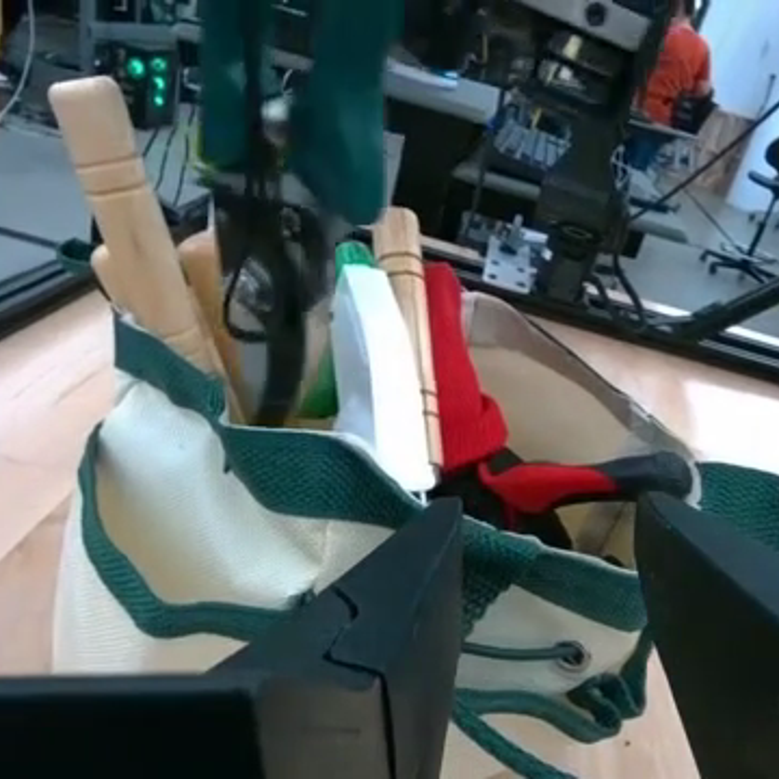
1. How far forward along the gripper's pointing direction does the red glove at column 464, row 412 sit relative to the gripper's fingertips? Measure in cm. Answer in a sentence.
The red glove at column 464, row 412 is 13.5 centimetres ahead.
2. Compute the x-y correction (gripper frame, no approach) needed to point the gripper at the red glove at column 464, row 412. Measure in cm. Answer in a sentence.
It's 1.6 centimetres to the left and 3.5 centimetres down in the gripper's frame.
